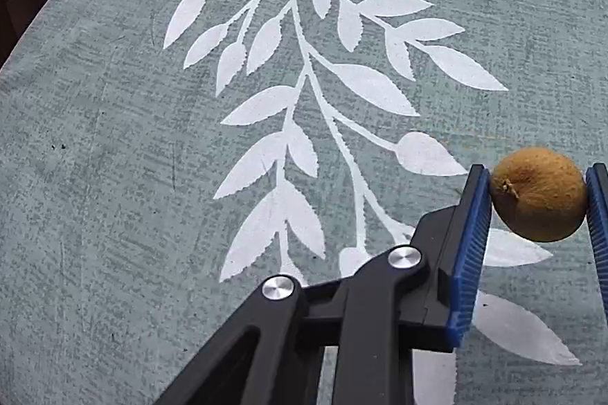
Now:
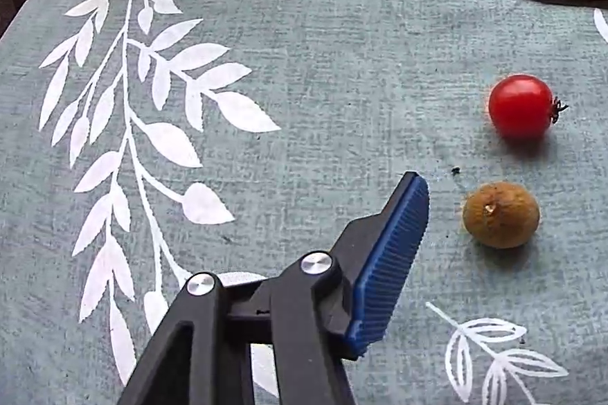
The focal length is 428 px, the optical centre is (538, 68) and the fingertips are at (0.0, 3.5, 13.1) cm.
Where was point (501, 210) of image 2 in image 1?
out of view
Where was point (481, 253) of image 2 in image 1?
out of view
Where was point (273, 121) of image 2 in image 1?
[499, 81]
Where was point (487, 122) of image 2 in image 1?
out of view
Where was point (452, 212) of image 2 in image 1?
out of view
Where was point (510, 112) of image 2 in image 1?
out of view
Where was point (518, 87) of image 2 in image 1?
out of view
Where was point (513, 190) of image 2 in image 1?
out of view
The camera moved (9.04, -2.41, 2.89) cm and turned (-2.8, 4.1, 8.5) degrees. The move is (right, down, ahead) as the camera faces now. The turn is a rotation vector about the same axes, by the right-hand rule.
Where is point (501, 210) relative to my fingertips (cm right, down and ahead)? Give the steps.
In image 1: out of view, so can't triangulate
Depth ~ 14.5 cm
Right of the camera ~ -1.3 cm
Down from the camera ~ 5.0 cm
Offset = (right, down, depth) - fingertips = (-1.3, 5.0, 14.5) - (0.0, 3.5, 13.1) = (-1.3, 1.5, 1.4) cm
Between the fingers? no
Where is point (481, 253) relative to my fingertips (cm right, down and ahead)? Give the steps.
In image 1: out of view, so can't triangulate
Depth ~ 15.3 cm
Right of the camera ~ -2.2 cm
Down from the camera ~ 7.1 cm
Offset = (right, down, depth) - fingertips = (-2.2, 7.1, 15.3) - (0.0, 3.5, 13.1) = (-2.2, 3.6, 2.2) cm
Between the fingers? no
